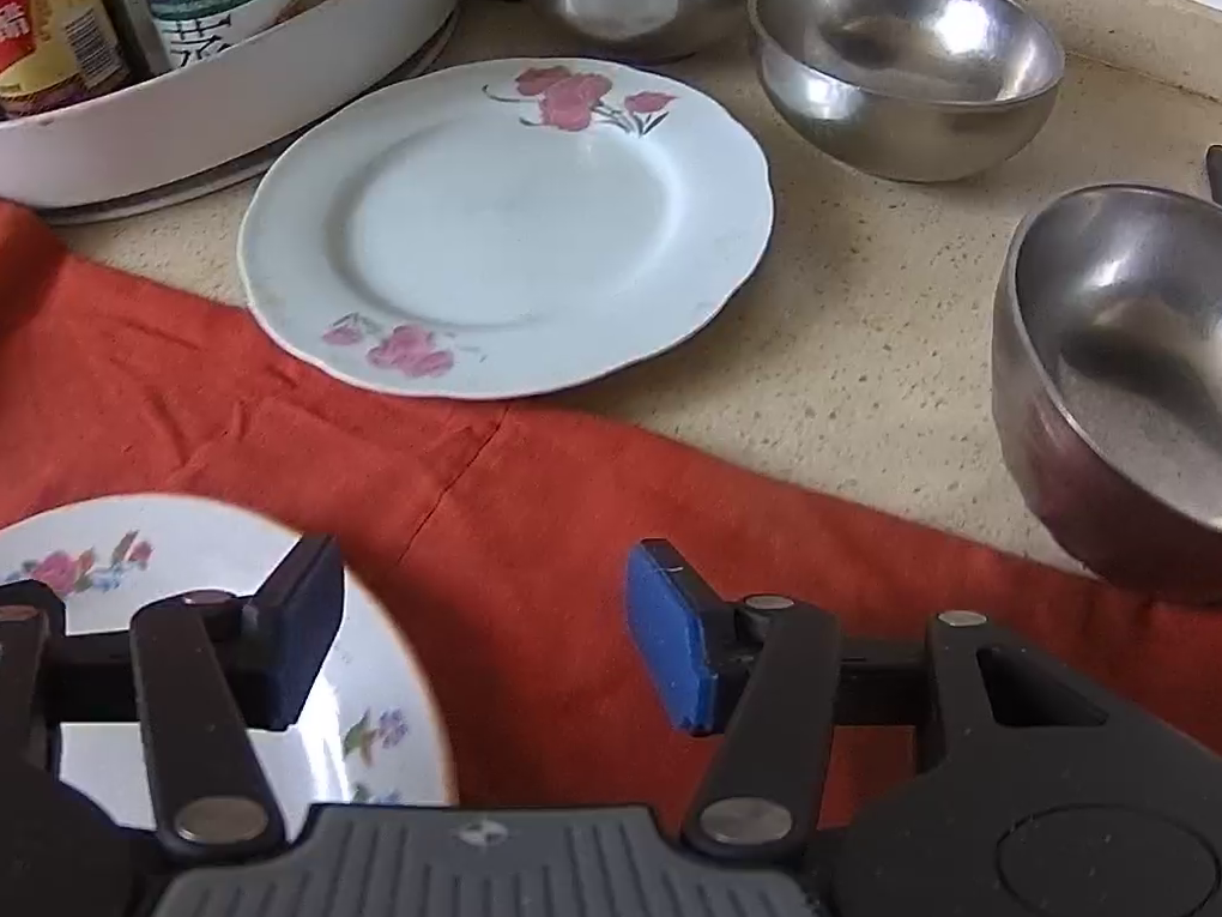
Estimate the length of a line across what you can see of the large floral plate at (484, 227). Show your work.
Real span ≈ 17.6 cm
Opposite edges: (239, 234), (770, 225)
Span in the image = √((770 - 239)² + (234 - 225)²) = 531 px
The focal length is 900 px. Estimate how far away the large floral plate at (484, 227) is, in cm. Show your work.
Depth = focal length × real span / span in the image = 900 × 17.6 / 531 = 29.8 cm
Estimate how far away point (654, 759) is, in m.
0.174
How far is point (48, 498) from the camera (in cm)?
25.1
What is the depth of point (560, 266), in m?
0.282
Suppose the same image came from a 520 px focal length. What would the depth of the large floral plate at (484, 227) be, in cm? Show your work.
Depth = focal length × real span / span in the image = 520 × 17.6 / 531 = 17.2 cm
